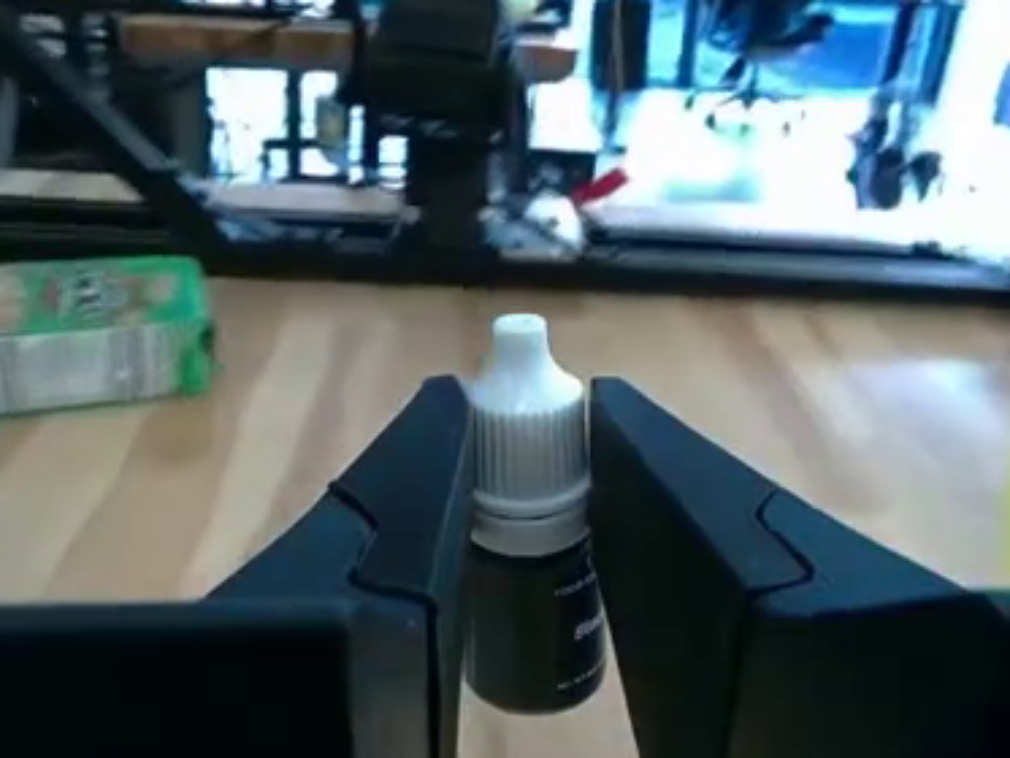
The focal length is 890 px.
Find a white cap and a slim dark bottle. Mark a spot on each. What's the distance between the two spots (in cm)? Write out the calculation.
White cap: at (529, 393), depth ≈ 9.6 cm
Slim dark bottle: at (534, 607), depth ≈ 10.0 cm
Offset across the image ≈ 2.5 cm
Depth offset = 10.0 - 9.6 = 0.4 cm
Straight-line distance = √(offset across the image² + depth offset²) = √(2.5² + 0.4²) = 2.5 cm
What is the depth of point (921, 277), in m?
0.548
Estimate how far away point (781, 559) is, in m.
0.064
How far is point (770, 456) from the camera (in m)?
0.384
